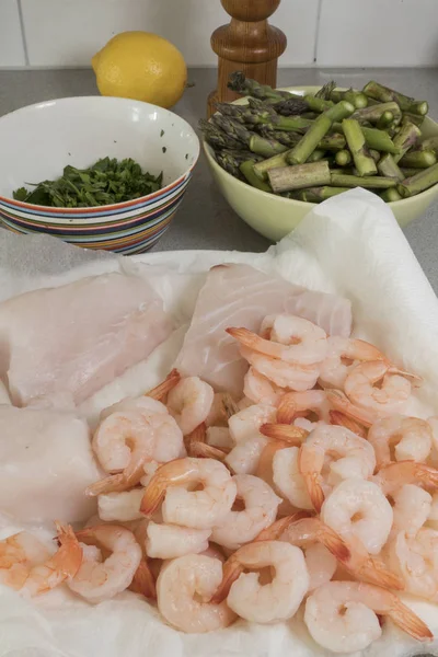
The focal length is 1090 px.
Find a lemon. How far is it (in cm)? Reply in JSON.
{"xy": [141, 69], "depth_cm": 84.2}
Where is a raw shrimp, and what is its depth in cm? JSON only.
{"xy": [356, 615], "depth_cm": 52.8}
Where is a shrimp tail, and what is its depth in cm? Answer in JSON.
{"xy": [227, 579], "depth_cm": 54.5}
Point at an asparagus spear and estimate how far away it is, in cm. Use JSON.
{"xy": [395, 98], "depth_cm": 79.8}
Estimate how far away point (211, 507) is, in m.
0.55
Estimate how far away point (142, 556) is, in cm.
56.2
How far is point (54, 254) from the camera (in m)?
0.67
